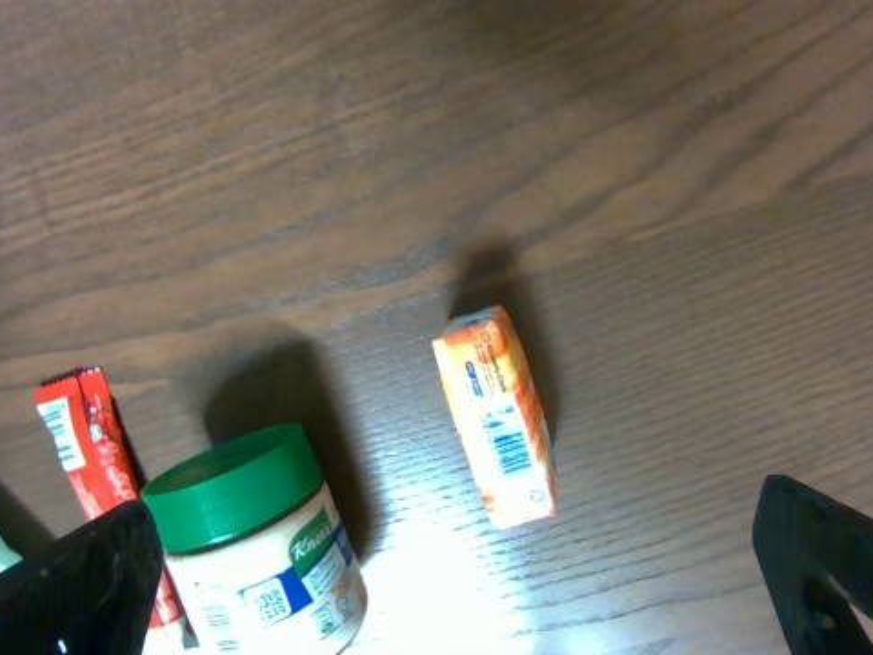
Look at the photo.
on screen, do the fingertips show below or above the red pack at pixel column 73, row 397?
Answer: below
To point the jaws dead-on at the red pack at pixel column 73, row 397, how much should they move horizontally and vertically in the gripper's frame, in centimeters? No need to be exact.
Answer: left: 17 centimeters, down: 7 centimeters
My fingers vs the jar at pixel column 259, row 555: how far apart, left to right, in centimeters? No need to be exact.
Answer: left: 7 centimeters
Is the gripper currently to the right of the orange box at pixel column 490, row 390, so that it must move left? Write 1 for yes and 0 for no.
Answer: 0
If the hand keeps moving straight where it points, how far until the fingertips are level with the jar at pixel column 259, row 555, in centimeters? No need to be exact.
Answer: roughly 8 centimeters
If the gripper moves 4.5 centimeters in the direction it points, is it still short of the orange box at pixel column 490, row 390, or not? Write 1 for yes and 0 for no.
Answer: 1
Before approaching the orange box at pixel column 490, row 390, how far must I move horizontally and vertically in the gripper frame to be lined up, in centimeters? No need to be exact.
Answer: right: 2 centimeters, down: 4 centimeters
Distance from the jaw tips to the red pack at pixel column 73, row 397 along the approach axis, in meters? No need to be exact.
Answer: roughly 0.16 meters
